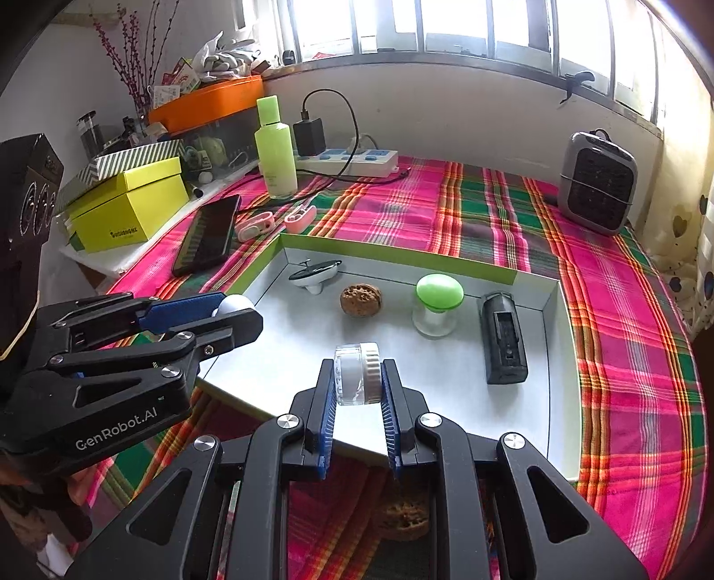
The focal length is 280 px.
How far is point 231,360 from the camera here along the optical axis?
0.612 feet

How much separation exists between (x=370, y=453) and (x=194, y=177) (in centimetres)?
63.6

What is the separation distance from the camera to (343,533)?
0.344ft

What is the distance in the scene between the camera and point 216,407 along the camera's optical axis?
0.530 ft

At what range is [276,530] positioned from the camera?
0.132 ft

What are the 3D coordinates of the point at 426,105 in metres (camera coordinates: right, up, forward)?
(0.144, 0.388, 0.437)

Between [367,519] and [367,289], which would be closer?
[367,519]

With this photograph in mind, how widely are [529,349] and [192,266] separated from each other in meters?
0.33

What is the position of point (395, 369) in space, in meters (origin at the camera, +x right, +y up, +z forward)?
(0.016, -0.028, 0.107)

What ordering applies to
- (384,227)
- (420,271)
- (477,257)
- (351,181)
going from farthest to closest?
1. (351,181)
2. (384,227)
3. (477,257)
4. (420,271)

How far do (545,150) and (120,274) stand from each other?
78.6cm

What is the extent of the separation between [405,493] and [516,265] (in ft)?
0.72

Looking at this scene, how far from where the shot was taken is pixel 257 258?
0.700 feet

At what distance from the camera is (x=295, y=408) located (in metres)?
0.09

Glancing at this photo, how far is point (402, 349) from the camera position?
18.1 centimetres

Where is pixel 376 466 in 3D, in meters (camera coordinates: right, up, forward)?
(0.012, -0.091, 0.130)

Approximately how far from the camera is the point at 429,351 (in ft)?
0.58

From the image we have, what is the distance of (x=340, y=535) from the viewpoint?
0.343 ft

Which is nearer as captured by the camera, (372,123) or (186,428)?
(186,428)

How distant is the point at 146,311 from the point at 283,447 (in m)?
0.11

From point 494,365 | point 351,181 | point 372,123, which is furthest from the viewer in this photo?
point 372,123

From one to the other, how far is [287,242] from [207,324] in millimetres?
140

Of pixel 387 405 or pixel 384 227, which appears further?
pixel 384 227
